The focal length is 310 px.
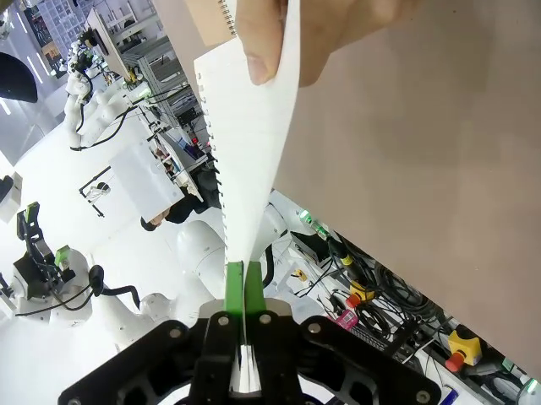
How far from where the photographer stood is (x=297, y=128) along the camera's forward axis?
42.2 cm

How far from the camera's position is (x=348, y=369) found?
0.09 meters

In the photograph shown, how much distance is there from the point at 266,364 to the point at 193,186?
8.024 ft

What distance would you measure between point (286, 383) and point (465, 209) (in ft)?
0.82

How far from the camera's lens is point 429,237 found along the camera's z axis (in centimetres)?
31.8

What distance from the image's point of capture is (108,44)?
1613mm

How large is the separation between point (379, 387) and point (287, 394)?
0.091 ft

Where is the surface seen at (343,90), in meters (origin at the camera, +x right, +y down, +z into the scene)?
(0.075, -0.122, 0.292)

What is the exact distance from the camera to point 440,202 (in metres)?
0.27

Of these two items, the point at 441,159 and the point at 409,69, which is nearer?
the point at 409,69

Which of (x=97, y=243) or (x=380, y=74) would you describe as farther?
(x=97, y=243)

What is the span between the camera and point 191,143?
9.141 ft

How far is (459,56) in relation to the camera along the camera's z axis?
16.3 cm

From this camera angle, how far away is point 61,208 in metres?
2.64

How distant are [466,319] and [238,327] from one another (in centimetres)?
37.5

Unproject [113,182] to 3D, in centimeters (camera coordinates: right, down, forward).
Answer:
(-136.0, -23.4, 243.2)

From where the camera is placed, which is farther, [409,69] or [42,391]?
[42,391]

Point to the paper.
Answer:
(254, 152)
